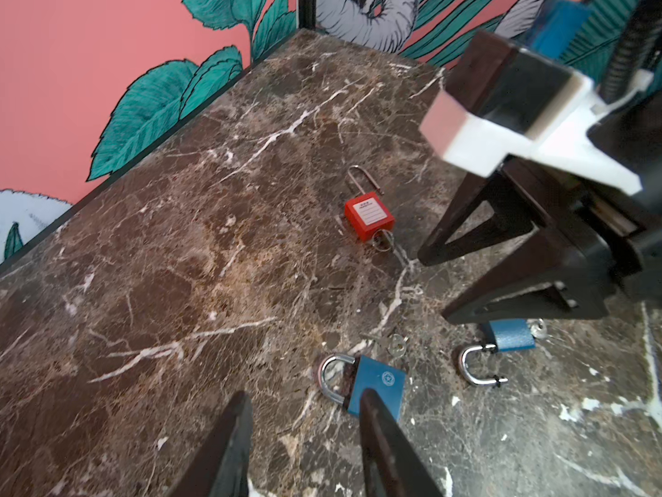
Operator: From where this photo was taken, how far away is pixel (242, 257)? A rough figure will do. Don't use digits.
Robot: thirty-three centimetres
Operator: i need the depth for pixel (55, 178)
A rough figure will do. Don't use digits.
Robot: thirty-five centimetres
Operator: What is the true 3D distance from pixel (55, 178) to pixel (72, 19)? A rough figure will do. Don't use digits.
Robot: seventeen centimetres
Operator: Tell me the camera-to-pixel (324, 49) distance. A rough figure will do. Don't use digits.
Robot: fifty-seven centimetres
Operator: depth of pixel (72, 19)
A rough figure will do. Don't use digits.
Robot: thirty centimetres
